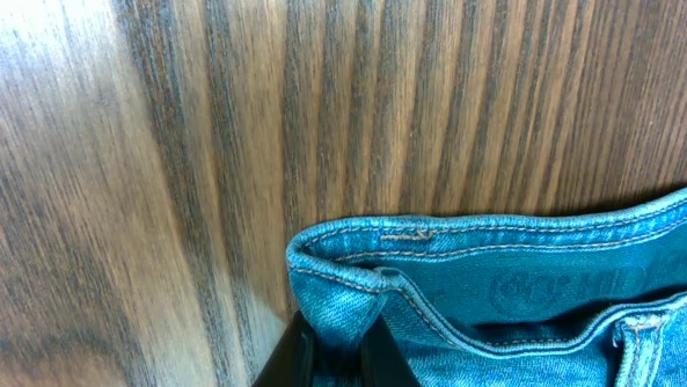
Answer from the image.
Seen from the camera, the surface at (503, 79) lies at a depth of 8.3 centimetres.
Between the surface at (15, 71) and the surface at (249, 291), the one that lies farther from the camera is the surface at (249, 291).
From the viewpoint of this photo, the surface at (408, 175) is 8.8 centimetres away.
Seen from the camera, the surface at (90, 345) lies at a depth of 8.9 centimetres.
